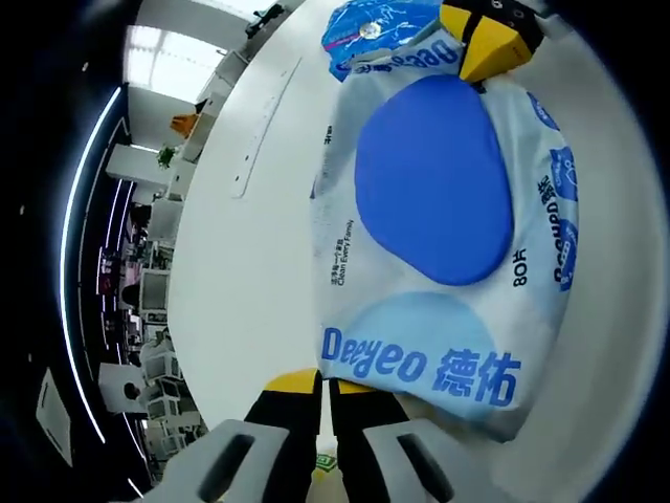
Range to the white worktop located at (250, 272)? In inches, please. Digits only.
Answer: 9.2
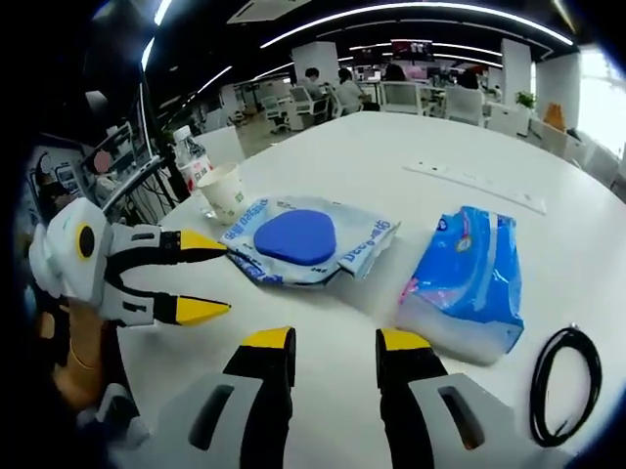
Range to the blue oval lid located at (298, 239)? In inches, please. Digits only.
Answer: 8.9
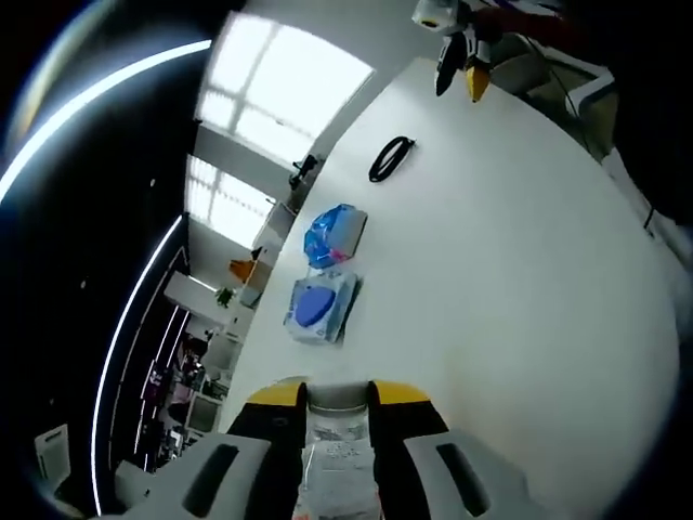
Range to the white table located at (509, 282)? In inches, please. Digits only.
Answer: 5.5
